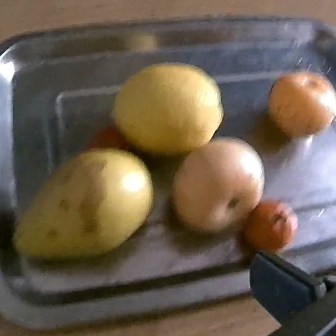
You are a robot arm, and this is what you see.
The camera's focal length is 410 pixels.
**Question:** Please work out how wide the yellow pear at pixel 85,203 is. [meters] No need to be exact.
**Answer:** About 0.05m

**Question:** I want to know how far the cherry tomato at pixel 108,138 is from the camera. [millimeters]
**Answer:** About 239mm

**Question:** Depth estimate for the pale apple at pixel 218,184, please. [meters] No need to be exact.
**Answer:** About 0.20m

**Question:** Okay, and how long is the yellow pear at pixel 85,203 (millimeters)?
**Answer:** About 75mm

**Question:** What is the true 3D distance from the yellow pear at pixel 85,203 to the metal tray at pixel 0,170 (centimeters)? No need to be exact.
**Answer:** About 8cm

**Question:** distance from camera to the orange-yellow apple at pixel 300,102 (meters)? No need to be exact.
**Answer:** About 0.24m

